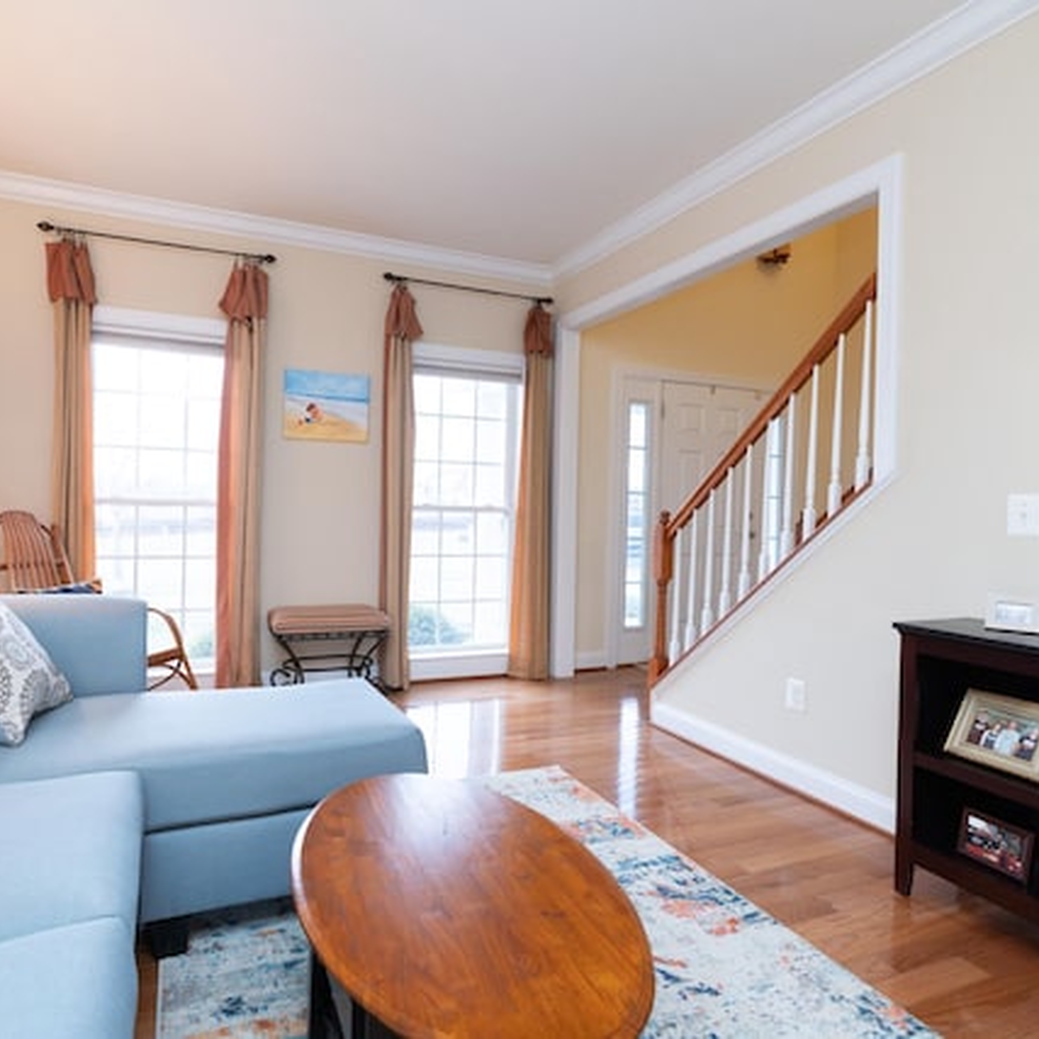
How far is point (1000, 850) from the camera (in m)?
1.819
